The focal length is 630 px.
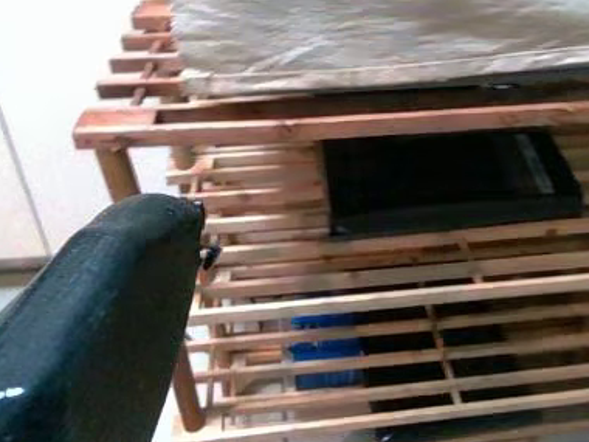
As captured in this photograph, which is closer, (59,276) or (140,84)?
(59,276)

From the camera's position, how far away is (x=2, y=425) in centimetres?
6.1

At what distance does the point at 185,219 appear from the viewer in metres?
0.094

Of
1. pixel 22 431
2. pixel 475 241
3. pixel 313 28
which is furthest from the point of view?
pixel 475 241

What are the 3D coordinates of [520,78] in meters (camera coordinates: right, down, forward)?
(0.157, -0.099, 0.418)

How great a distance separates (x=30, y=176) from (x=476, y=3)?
0.829m

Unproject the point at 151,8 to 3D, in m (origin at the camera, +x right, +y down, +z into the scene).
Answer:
(-0.138, -0.205, 0.606)

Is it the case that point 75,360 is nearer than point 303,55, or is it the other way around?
point 75,360

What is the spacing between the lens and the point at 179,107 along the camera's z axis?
1.471 feet

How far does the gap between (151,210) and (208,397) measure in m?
0.689

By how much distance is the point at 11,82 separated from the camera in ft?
3.013

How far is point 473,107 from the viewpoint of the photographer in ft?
1.379

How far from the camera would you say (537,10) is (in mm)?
383

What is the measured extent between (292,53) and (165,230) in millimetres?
326

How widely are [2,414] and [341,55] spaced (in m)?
0.360

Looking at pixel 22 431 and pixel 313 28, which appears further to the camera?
pixel 313 28

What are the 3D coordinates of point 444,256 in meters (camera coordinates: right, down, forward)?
(0.150, 0.036, 0.625)

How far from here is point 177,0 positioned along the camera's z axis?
0.380 metres

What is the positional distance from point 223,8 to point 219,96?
6.0 centimetres

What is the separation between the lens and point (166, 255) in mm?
87

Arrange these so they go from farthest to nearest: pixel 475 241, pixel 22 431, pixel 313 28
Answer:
pixel 475 241
pixel 313 28
pixel 22 431

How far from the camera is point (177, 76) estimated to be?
19.79 inches

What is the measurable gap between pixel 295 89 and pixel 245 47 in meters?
0.042
